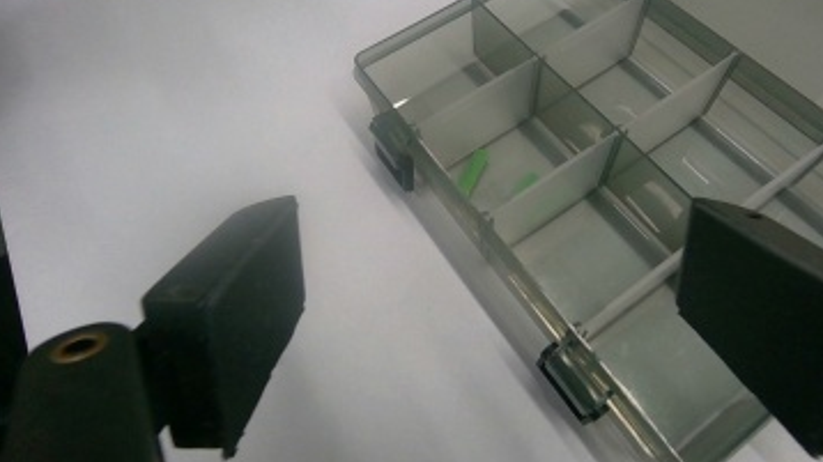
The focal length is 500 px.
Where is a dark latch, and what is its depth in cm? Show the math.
Position in the image: (396, 148)
Edges: (386, 112), (408, 189)
Size in pixels = √((408 - 386)² + (189 - 112)²) = 80 px
Real size ≈ 3.6 cm
Distance = focal length · real size / size in pixels = 500 · 3.6 / 80 = 22.5 cm
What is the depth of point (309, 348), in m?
0.203
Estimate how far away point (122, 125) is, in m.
0.266
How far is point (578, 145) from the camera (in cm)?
22.3
